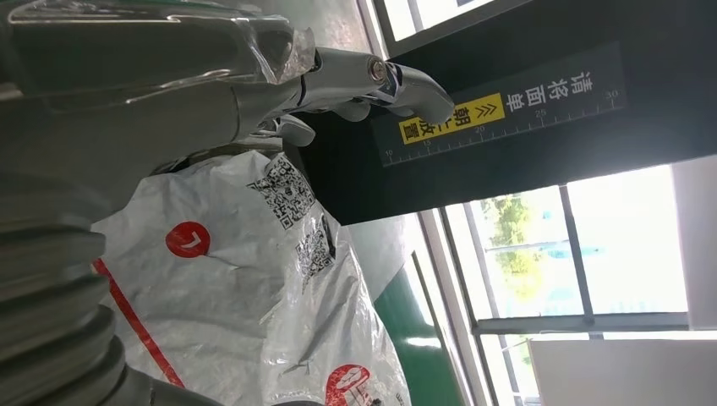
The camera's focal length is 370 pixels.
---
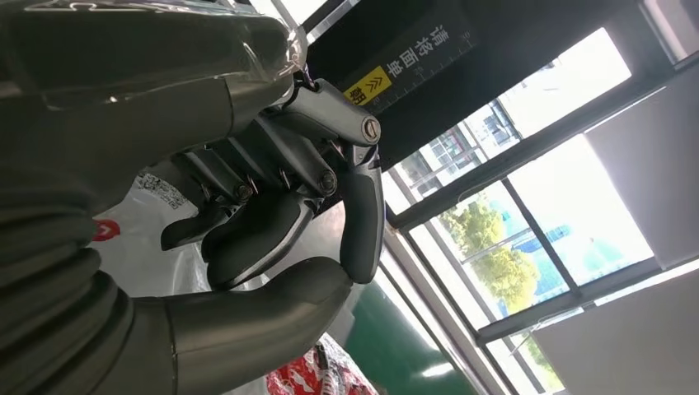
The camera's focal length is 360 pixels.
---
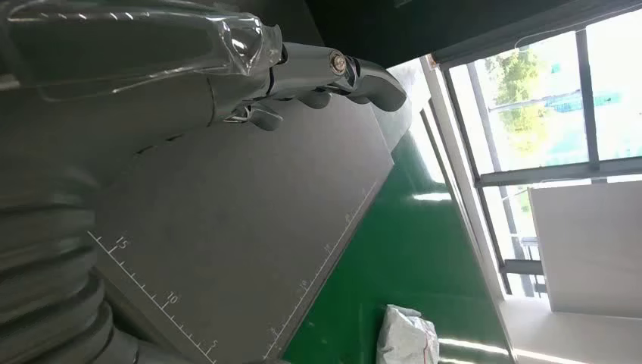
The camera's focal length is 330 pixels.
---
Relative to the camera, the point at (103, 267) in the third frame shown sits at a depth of 17.7 centimeters.
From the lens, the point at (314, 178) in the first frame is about 40.9 centimeters away.
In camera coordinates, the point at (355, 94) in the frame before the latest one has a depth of 36.0 centimeters.
